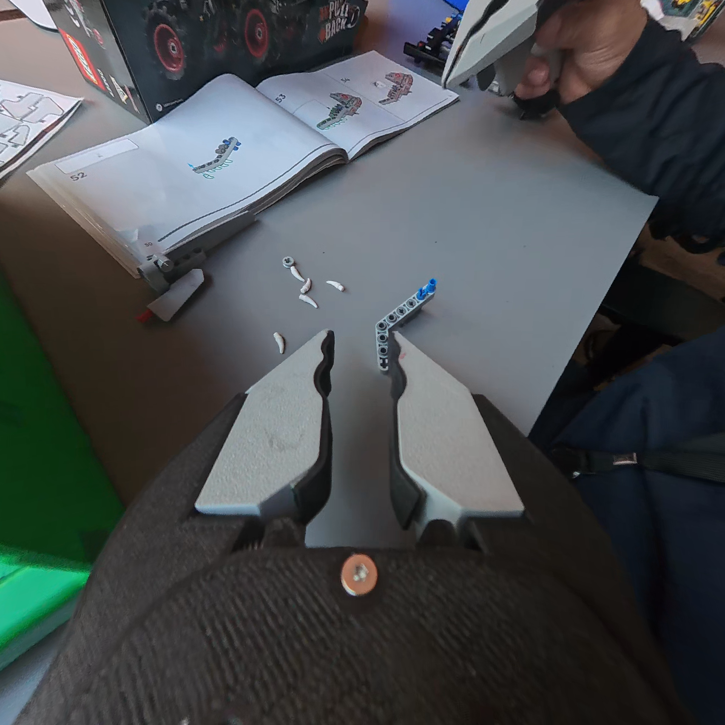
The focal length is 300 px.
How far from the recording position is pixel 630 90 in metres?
0.271

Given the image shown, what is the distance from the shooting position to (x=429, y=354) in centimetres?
19.5

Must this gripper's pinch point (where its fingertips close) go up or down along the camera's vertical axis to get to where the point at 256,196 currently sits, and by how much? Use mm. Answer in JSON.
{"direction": "up", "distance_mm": 105}

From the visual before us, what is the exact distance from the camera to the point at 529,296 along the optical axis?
22.9cm

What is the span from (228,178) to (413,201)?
147mm

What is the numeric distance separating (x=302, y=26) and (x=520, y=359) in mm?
374

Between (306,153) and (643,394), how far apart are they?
0.334 m

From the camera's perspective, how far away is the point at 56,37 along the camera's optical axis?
0.288m

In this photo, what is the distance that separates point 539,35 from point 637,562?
382mm

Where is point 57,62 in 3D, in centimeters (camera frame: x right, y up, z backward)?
(-27.2, 26.8, -27.1)

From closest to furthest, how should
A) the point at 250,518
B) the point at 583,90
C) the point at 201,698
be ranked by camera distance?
1. the point at 201,698
2. the point at 250,518
3. the point at 583,90

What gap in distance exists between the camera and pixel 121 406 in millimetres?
154

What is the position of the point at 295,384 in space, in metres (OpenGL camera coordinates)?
(-0.022, -0.007, -0.098)

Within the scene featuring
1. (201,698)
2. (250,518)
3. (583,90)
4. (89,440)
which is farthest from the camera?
(583,90)

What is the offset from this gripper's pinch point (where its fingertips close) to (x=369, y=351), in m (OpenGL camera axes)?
(0.005, -0.008, -0.037)

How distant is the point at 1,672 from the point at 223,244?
219mm

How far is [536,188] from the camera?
29.4 centimetres

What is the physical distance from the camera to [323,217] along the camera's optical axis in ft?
0.769

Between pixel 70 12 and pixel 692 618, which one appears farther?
pixel 70 12

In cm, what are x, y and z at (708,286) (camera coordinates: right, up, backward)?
(143.6, 31.6, -126.3)

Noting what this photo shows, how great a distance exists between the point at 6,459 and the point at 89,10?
29.4 cm

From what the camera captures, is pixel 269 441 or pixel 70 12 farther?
pixel 70 12

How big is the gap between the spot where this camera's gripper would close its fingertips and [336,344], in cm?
3.9

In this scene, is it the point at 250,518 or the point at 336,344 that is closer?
the point at 250,518

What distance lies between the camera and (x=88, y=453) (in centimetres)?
13.2

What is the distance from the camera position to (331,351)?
5.13 inches

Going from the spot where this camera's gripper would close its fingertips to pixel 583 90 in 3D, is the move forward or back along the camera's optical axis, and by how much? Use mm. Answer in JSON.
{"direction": "forward", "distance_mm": 127}
